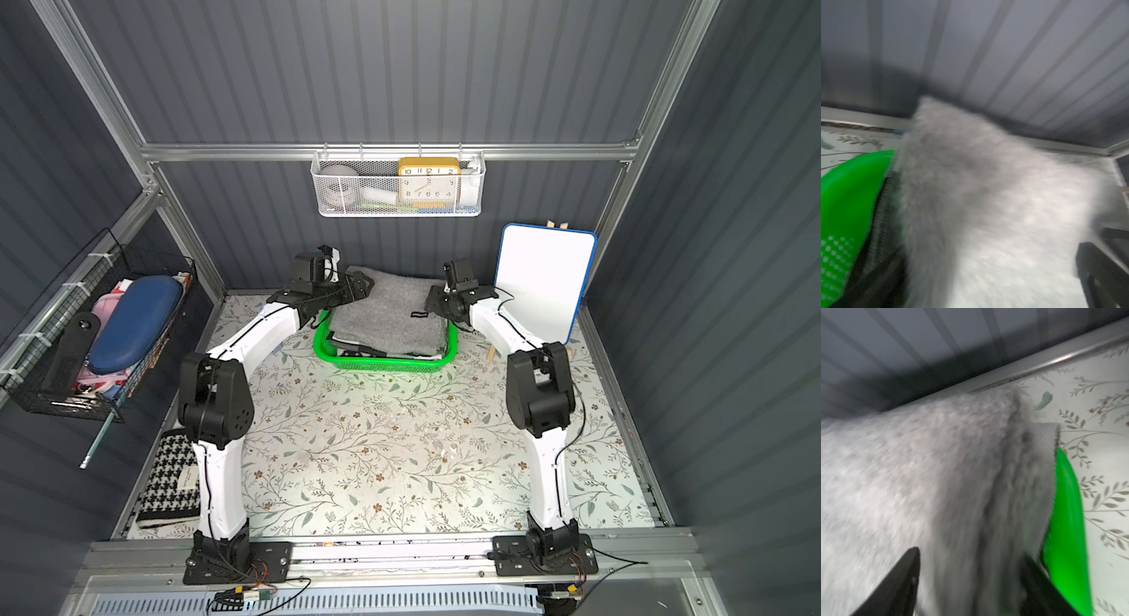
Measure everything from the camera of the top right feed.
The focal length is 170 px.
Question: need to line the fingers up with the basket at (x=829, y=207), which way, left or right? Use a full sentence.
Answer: With the gripper as reference, the basket at (x=829, y=207) sits to the left.

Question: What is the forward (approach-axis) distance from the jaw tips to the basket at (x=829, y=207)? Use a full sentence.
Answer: The basket at (x=829, y=207) lies ahead of the gripper tips, along the gripper axis, by 3.8 centimeters.

